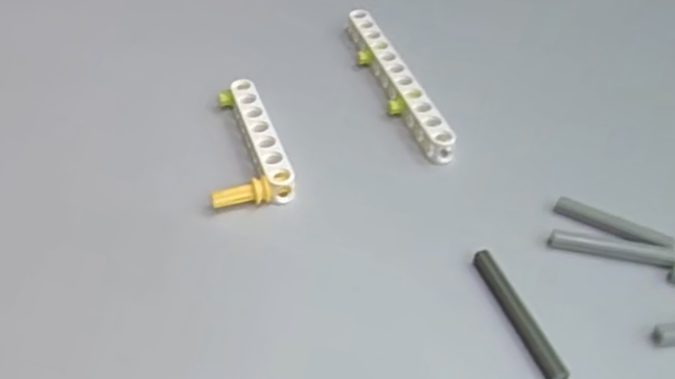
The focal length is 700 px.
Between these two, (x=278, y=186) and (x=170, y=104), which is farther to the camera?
(x=170, y=104)

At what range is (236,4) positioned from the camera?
412 millimetres

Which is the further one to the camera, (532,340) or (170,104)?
(170,104)

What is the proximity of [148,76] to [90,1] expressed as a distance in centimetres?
5.4

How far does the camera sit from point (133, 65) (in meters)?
0.406

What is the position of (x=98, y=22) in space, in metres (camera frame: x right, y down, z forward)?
(-0.138, -0.097, 0.404)

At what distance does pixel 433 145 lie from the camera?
26.5cm

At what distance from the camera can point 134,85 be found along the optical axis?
407mm

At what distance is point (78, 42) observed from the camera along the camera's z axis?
15.95 inches

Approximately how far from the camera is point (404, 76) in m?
0.292

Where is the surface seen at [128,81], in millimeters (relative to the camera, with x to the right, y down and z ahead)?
(-122, -63, 408)

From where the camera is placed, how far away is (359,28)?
1.067 feet

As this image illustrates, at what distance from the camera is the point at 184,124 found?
407 mm

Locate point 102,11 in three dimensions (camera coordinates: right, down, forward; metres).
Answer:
(-0.136, -0.103, 0.404)

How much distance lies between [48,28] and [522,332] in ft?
1.067

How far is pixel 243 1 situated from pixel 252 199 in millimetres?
204

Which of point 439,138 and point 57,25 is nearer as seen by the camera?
point 439,138

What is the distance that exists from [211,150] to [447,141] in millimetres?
186

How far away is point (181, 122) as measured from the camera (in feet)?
1.336

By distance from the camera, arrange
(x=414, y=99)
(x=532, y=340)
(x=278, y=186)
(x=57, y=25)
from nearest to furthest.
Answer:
1. (x=532, y=340)
2. (x=278, y=186)
3. (x=414, y=99)
4. (x=57, y=25)

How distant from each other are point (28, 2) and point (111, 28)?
0.049m

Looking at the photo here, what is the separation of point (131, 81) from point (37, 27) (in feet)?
0.199

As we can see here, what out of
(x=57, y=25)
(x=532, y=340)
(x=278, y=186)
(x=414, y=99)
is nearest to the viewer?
(x=532, y=340)
